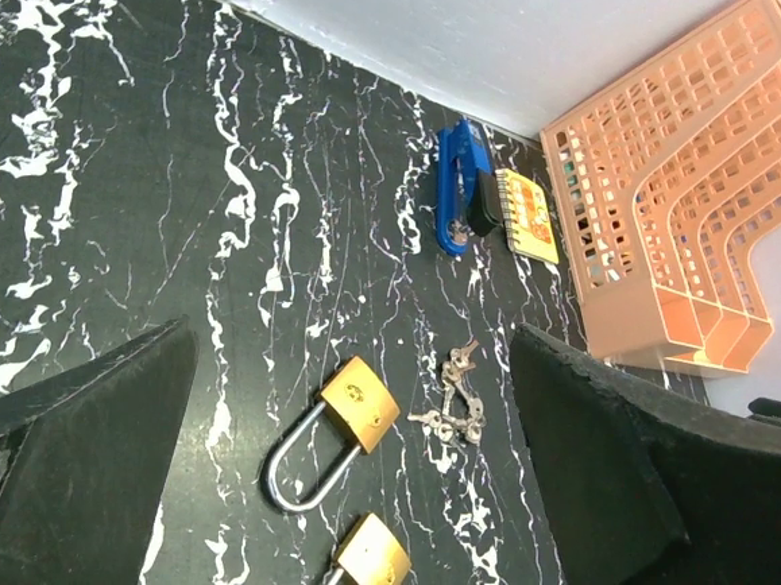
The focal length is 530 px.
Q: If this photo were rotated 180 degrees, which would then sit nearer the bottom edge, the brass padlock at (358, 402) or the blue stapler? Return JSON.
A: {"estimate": "the blue stapler"}
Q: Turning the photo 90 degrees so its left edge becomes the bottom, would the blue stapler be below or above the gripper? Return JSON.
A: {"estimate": "above"}
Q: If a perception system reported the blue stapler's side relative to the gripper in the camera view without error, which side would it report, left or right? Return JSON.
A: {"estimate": "right"}
